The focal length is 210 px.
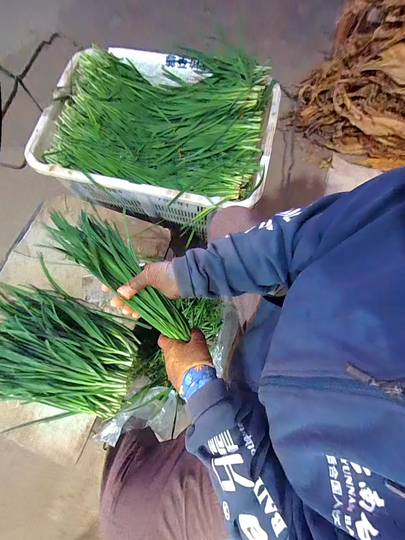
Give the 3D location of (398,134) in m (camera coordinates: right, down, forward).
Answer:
(0.846, -0.585, 0.919)

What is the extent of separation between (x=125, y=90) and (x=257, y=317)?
32.13 inches

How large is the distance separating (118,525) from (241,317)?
40.3cm

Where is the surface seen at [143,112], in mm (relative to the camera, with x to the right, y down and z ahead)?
(-196, -521, 704)

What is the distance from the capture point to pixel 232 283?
1.297 ft

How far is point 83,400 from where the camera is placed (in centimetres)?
46.1

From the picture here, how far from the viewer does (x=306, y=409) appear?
19.6 cm

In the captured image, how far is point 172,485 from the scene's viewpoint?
1.196 feet

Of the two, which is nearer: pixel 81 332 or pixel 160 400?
pixel 81 332

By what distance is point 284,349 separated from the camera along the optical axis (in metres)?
0.259

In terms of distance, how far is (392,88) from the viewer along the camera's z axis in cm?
85.2

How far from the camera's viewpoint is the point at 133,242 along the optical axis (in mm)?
604

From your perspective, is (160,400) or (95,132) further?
(95,132)

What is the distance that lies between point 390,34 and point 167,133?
91.4 centimetres

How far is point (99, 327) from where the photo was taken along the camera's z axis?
524 millimetres

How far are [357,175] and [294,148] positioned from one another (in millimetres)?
320

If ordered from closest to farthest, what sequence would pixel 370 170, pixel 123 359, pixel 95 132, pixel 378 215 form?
1. pixel 378 215
2. pixel 123 359
3. pixel 95 132
4. pixel 370 170

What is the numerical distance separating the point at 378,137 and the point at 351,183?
0.203m

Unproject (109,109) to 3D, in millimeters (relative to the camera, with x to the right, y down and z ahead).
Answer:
(-294, -506, 673)

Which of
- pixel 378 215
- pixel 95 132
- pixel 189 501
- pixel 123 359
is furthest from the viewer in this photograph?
pixel 95 132

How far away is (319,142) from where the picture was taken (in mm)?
1030

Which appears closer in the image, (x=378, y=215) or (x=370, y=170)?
(x=378, y=215)

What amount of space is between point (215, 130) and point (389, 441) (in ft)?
2.462
